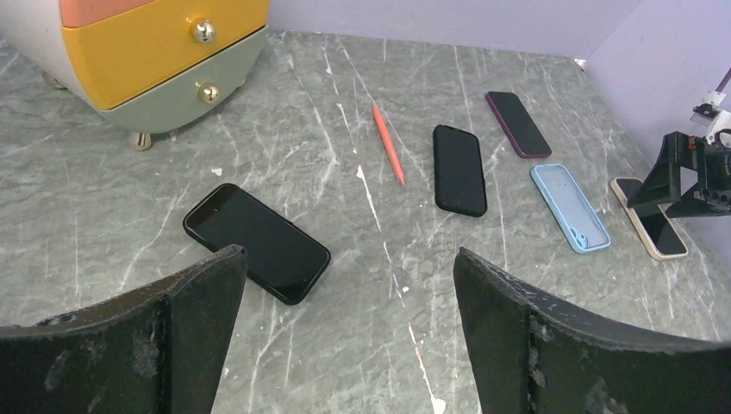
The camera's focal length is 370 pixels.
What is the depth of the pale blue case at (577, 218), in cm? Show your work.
Actual size: about 15.4 cm
Edge pixels: (546, 165), (595, 249)
Size in the image = sqrt((595 - 546)^2 + (249 - 165)^2) = 97 px
Distance from the camera = focal length * actual size / size in the image = 370 * 15.4 / 97 = 58.7 cm
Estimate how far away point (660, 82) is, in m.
0.74
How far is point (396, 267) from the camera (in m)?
0.44
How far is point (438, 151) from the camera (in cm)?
54.8
